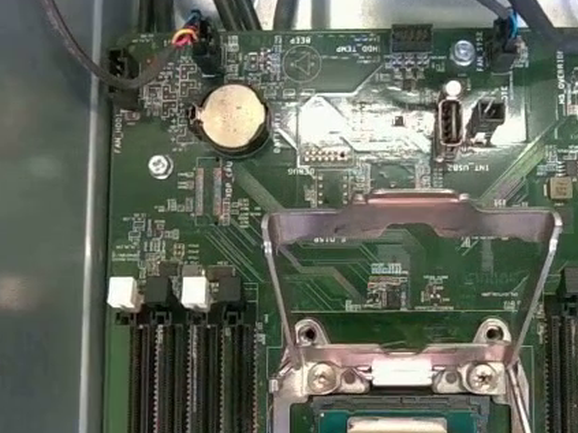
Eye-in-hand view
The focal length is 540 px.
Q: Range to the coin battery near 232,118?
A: About 16.3 cm.
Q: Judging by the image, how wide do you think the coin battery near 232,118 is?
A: About 2.1 cm.
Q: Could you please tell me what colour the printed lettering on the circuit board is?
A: White
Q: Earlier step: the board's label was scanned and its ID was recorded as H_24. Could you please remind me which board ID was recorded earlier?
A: The recorded board ID was H_24.
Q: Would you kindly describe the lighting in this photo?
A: The lighting is bright, with a strong glare reflecting off the upper part of the board.
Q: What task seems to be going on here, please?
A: Working on a computer motherboard
